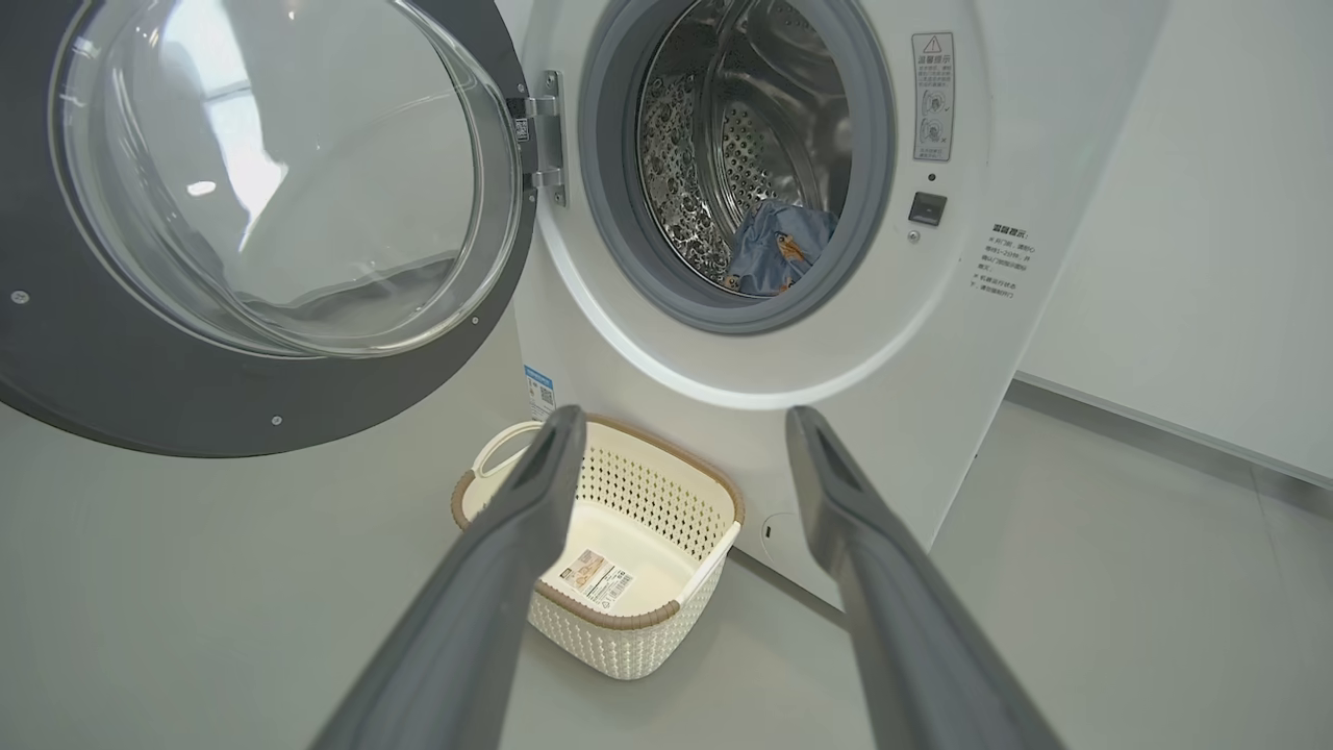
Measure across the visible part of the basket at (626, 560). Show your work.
True size ~ 25.7 cm
Endpoints: (584, 660), (675, 448)
Apparent size = sqrt((675 - 584)**2 + (660 - 448)**2) = 231 px
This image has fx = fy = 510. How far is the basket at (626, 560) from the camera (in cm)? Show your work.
Distance = focal length * true size / apparent size = 510 * 25.7 / 231 = 56.7 cm
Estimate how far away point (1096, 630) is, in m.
0.613
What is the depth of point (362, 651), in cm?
54.7
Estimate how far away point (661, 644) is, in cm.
50.3
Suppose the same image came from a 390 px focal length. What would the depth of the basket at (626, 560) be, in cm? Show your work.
Distance = focal length * true size / apparent size = 390 * 25.7 / 231 = 43.4 cm
